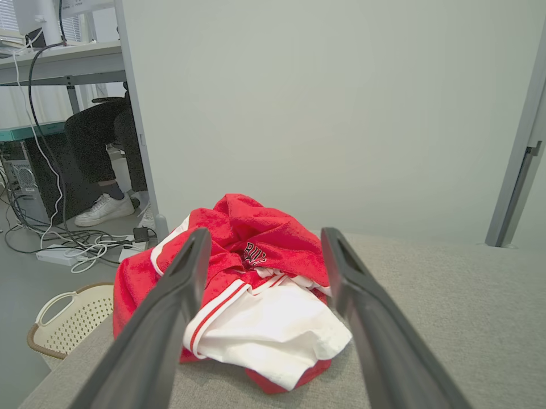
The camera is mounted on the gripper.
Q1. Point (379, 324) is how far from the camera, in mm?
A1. Maybe 65 millimeters.

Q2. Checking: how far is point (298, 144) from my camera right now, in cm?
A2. It's about 73.5 centimeters away.

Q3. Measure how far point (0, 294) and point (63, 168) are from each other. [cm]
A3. 61.9 centimeters

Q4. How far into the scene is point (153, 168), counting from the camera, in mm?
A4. Looks like 871 millimeters.

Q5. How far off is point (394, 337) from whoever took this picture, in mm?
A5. The depth is 62 millimeters.

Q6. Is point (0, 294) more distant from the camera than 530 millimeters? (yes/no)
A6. yes

